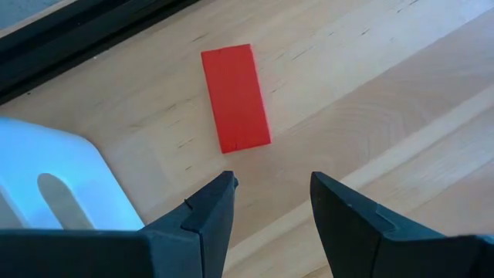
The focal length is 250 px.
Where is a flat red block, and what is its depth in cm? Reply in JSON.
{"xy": [235, 97], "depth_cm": 14.8}
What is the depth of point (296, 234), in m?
0.164
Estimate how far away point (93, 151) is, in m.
0.143
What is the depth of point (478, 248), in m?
0.035
